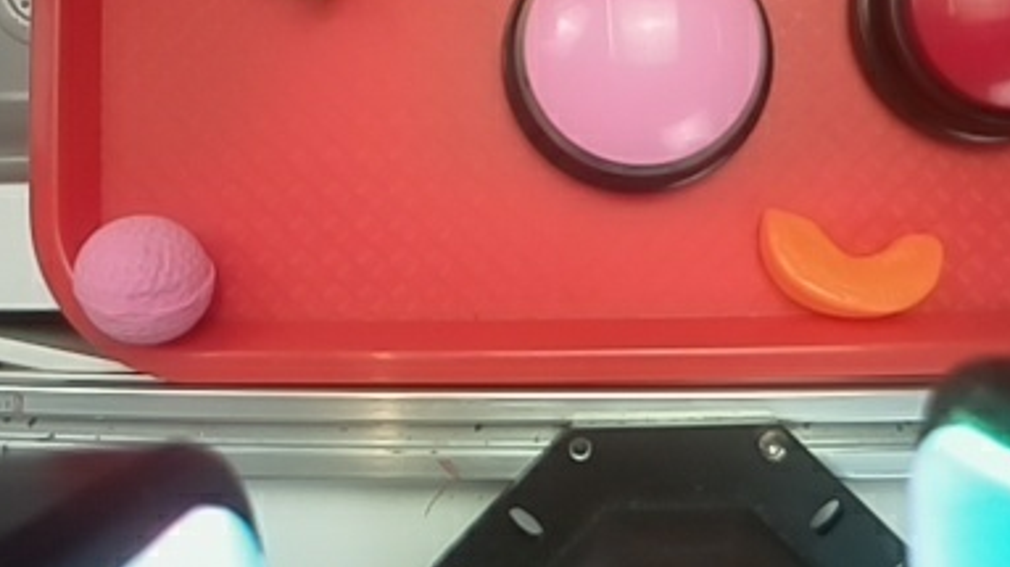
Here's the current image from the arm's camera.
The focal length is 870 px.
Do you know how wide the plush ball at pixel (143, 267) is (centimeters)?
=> 4.2 cm.
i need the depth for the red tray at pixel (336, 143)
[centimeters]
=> 28.9 cm.
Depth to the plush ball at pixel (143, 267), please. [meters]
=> 0.262 m.
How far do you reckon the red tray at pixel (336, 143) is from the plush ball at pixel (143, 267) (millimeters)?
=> 70 mm.
